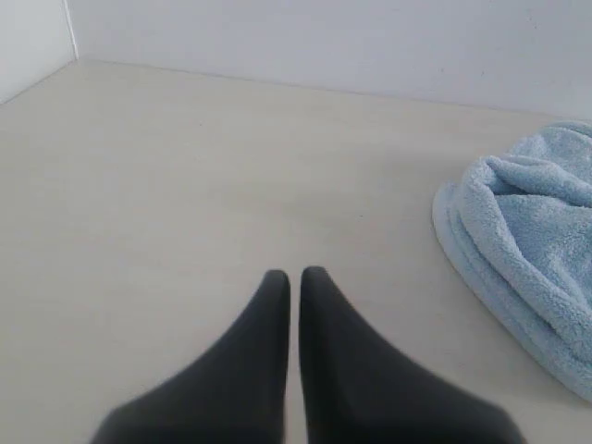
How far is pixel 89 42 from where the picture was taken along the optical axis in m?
0.689

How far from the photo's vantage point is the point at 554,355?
29.9cm

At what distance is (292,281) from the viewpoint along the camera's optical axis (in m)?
0.105

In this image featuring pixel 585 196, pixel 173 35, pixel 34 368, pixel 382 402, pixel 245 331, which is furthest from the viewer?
pixel 173 35

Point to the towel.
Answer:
[527,240]

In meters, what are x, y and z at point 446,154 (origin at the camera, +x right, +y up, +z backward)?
(0.177, 0.054, -0.532)

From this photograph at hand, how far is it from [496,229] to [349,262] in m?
0.116

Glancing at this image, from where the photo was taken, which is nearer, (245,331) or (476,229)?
(245,331)

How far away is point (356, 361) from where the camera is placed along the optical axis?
7.2 cm

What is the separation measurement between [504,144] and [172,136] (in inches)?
15.69

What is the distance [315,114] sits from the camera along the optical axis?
604mm

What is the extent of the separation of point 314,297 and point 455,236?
335mm

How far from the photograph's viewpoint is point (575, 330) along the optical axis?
0.913ft

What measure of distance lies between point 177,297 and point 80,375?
0.079 m

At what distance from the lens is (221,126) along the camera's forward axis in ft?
1.837

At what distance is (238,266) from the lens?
1.203 feet

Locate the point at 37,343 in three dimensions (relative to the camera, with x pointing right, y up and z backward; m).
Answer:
(-0.168, -0.093, -0.301)

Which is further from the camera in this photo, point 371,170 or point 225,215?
point 371,170
